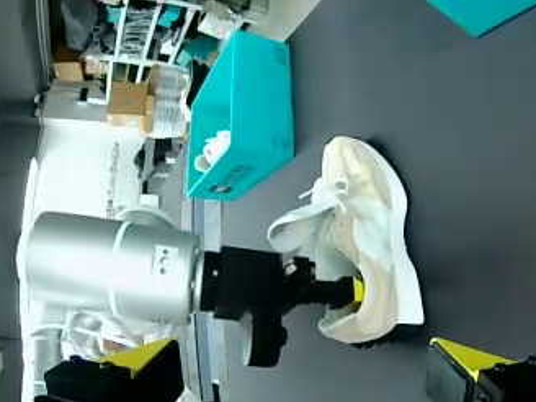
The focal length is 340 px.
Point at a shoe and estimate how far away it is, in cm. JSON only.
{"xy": [368, 234], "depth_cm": 39.5}
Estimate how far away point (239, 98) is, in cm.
64.1
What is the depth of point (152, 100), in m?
2.66
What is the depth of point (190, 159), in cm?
93.3
